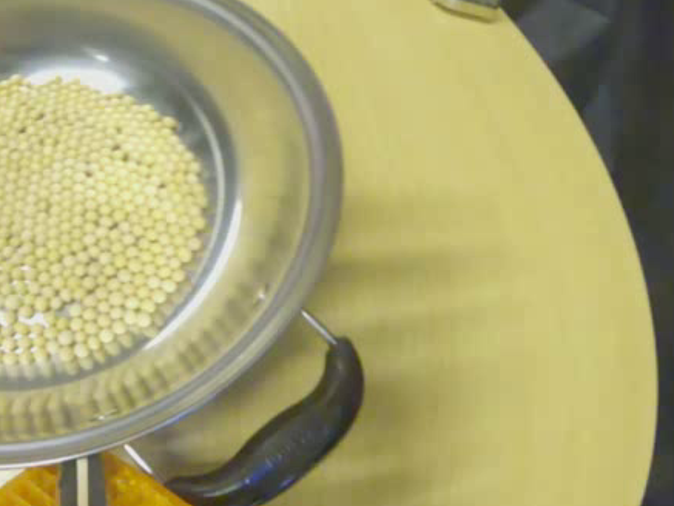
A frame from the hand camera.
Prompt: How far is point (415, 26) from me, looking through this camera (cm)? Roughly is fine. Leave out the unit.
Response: 41

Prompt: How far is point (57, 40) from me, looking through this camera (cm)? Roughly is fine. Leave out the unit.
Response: 22

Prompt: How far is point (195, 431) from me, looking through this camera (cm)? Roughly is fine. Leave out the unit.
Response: 19

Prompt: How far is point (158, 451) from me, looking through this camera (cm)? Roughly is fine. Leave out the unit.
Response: 18

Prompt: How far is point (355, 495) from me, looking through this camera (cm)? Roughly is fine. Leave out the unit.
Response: 21

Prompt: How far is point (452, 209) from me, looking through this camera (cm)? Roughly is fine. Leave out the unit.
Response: 31

